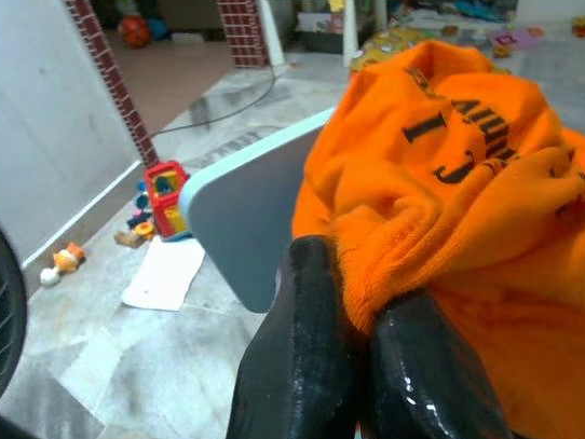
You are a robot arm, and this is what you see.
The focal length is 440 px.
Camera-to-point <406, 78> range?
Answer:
Around 217 millimetres
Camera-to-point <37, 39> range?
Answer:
Around 1139 millimetres
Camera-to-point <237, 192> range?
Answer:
Around 385 millimetres
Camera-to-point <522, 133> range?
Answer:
Around 203 millimetres
